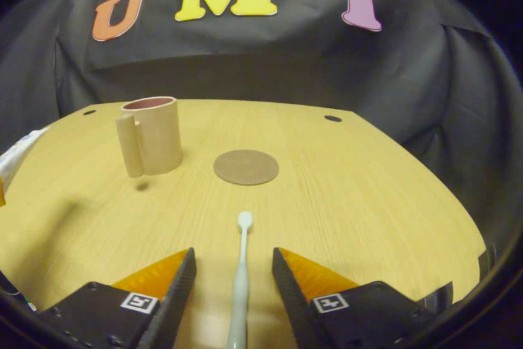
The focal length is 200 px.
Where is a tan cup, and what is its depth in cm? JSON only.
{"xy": [148, 121], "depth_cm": 20.9}
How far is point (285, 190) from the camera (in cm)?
22.8
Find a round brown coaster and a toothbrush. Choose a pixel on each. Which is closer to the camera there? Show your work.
Round brown coaster: at (247, 168), depth ≈ 27.1 cm
Toothbrush: at (242, 285), depth ≈ 11.6 cm
Depths: 11.6 < 27.1
Closer: toothbrush
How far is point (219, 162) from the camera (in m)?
0.282
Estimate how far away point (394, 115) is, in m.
0.548
